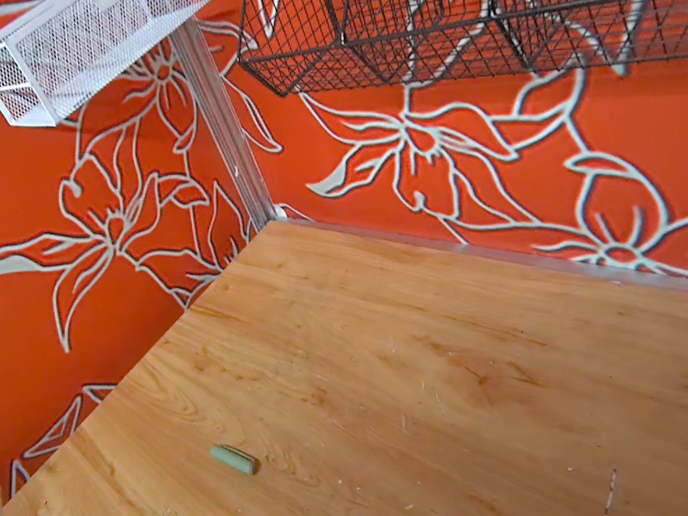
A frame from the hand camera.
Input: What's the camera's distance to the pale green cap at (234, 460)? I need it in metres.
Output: About 0.530 m from the camera.
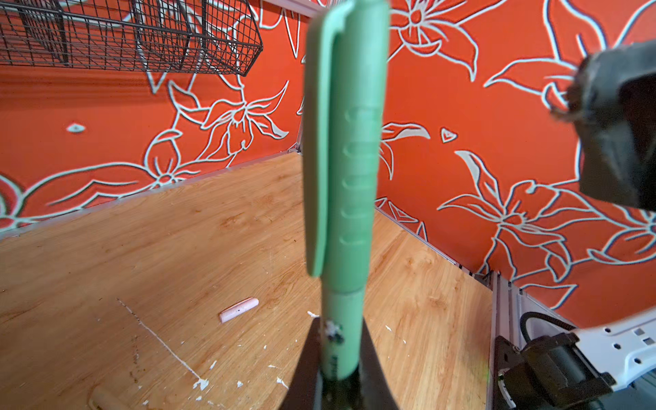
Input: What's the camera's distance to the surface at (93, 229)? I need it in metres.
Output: About 0.396 m from the camera.
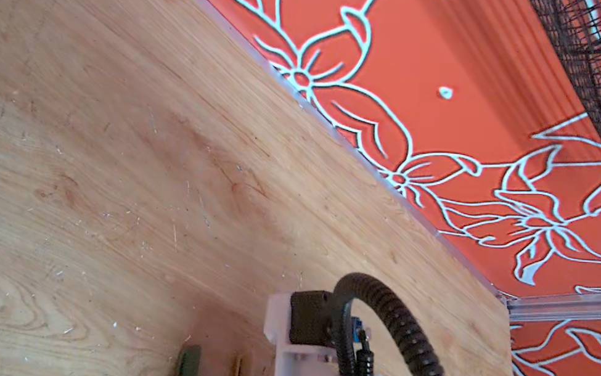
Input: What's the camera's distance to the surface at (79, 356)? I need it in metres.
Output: About 0.271 m from the camera.
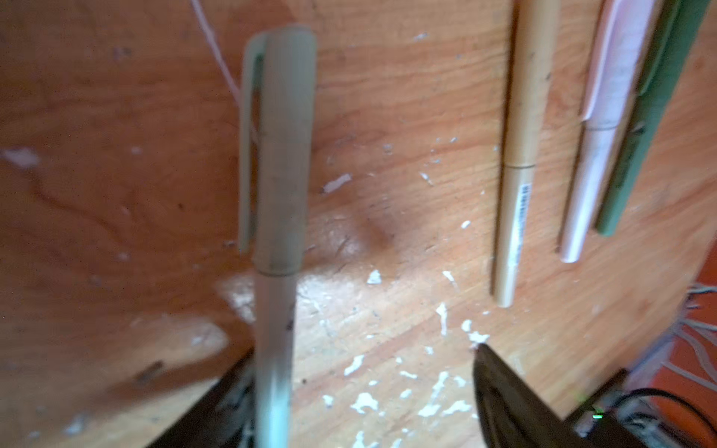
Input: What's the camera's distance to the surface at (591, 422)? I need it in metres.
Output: About 0.333 m from the camera.
